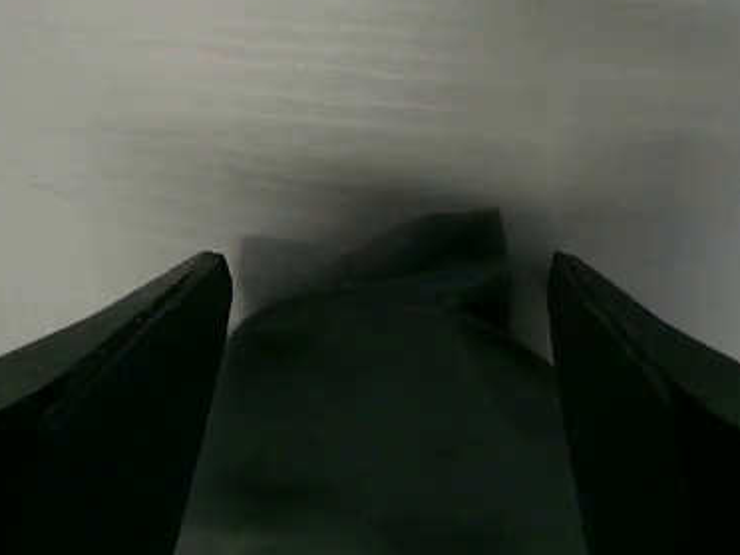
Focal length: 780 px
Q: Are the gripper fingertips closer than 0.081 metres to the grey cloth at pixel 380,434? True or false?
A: true
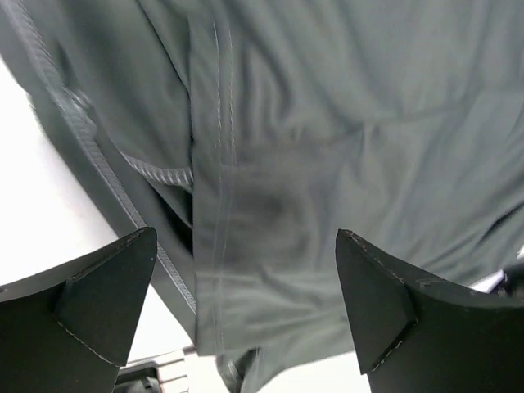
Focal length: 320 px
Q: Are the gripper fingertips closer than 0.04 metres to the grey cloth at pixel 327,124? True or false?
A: false
